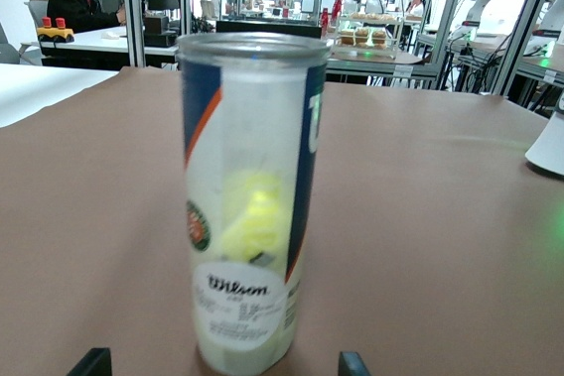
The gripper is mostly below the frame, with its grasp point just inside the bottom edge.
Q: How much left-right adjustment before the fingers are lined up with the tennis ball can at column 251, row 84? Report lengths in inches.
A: right 0.4 inches
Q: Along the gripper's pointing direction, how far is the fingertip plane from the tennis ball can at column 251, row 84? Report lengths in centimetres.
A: 0.6 centimetres
